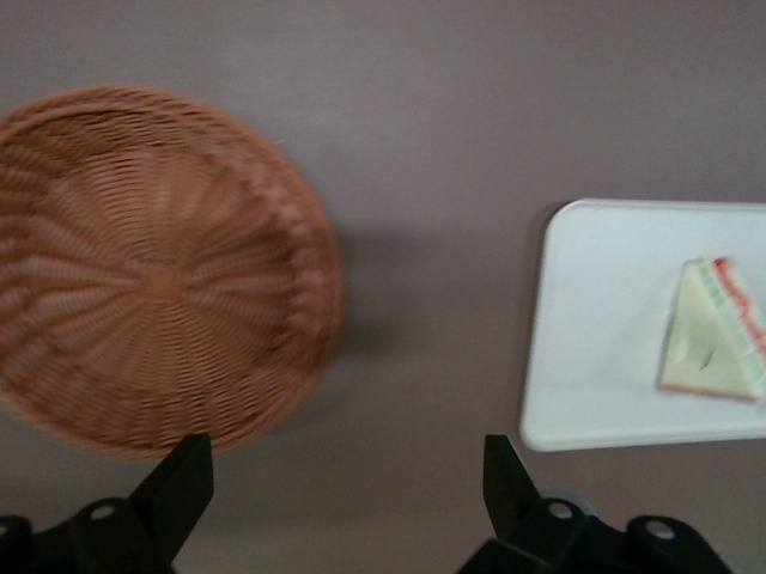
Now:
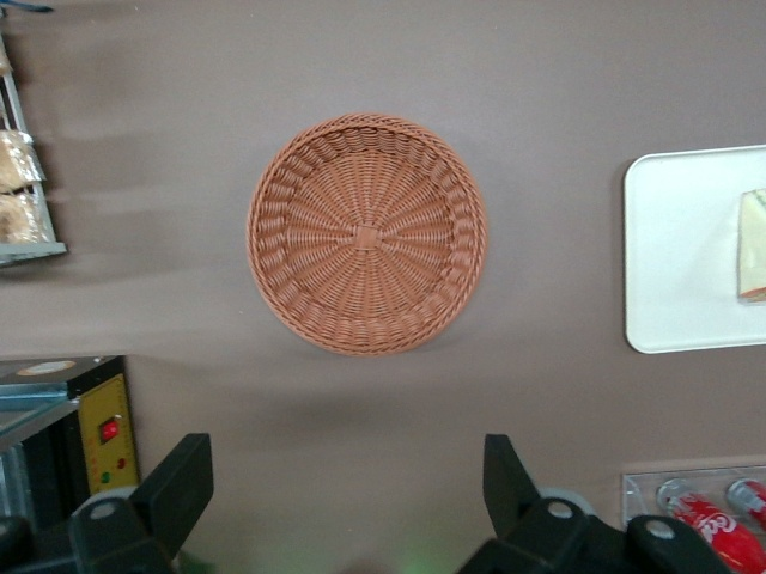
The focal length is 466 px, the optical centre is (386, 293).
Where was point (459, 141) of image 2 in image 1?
[317, 147]
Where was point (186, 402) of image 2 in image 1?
out of view
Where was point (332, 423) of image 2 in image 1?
hidden
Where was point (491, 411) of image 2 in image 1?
[340, 513]
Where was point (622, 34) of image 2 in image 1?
[573, 16]
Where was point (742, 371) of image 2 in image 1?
[646, 468]
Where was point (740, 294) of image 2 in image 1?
[660, 385]
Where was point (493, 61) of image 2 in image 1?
[380, 26]
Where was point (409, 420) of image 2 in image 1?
[229, 523]
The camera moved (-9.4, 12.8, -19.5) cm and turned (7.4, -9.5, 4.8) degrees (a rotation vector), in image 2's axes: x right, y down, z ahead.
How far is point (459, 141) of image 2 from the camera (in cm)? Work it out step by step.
Same point in image 1: (317, 147)
Lens distortion: small
With the camera's turn undone = (317, 147) rotated by (-7.4, 9.5, -4.8) degrees = (387, 215)
Shift in y = 215 - 141 = 74 px
Pixels from centre = 215 - 293 = -78 px
Depth = (focal length × move down - pixels from centre × move ahead) / shift = (466 × 12.8 - (-78) × (-19.5)) / 74 = (5964.8 - 1521) / 74 = 4443.8 / 74 = 60.1 cm
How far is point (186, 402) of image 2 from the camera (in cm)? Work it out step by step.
Same point in image 1: out of view, so can't triangulate
Depth ≈ 65.1 cm
